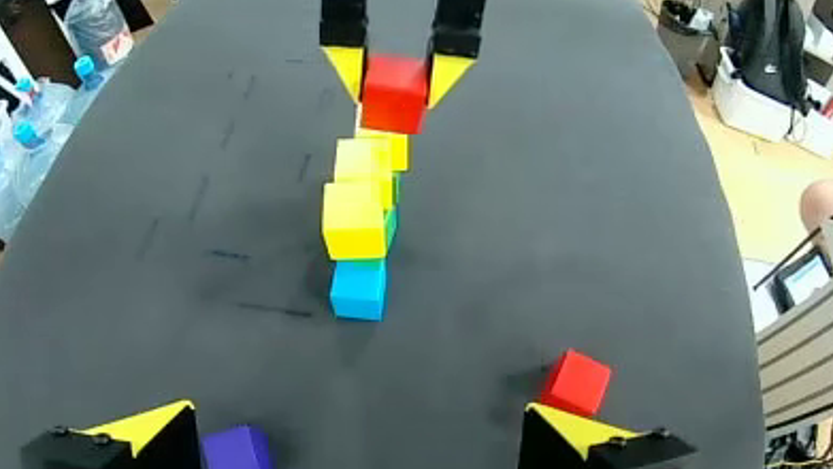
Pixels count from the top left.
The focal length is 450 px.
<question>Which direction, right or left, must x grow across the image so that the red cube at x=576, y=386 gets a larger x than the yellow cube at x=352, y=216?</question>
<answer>right</answer>
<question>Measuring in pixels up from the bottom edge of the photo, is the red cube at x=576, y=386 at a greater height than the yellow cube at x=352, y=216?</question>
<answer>no</answer>
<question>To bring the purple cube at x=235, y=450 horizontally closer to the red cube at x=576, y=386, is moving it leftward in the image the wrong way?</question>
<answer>yes</answer>
